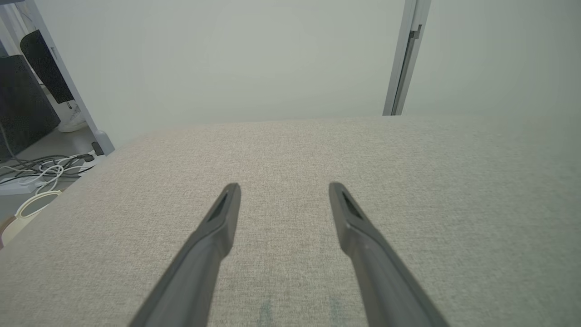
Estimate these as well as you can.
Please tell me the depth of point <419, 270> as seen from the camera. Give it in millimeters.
Its depth is about 170 mm.
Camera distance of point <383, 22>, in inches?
The camera is 21.5 in from point <383, 22>.
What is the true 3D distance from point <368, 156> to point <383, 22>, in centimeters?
About 44.1 cm apart.
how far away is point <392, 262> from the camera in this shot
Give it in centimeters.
About 6.5 cm.
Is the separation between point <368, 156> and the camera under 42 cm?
yes
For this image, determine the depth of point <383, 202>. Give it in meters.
I'd estimate 0.225 m.
